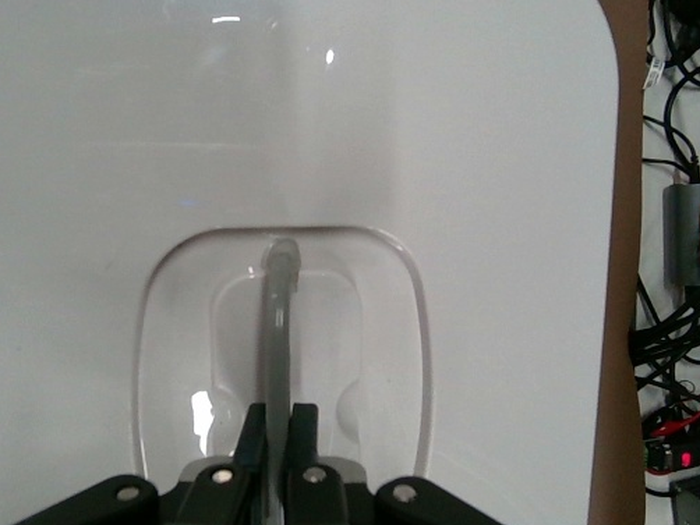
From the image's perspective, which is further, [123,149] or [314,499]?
[123,149]

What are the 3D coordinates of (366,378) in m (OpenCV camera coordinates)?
(0.005, 0.038, 0.179)

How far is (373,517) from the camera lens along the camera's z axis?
0.11 m

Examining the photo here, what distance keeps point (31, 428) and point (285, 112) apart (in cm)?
12.6

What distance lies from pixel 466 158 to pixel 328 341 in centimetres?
7.4

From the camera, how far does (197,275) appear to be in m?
0.17

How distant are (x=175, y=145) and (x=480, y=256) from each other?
0.338ft

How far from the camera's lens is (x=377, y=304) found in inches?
6.98

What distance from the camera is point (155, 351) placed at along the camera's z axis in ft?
0.55

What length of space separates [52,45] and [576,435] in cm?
21.0

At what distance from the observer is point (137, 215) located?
160mm

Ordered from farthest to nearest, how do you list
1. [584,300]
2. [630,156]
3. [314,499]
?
[630,156]
[584,300]
[314,499]

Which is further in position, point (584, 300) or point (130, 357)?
point (584, 300)

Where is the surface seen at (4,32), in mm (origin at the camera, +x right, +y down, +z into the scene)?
(-98, -66, 145)

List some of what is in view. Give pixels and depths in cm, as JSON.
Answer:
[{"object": "handle", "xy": [279, 330], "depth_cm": 15.1}]

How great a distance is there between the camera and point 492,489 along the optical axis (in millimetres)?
194

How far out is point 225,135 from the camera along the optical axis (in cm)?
16.0

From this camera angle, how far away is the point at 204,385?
0.561 ft
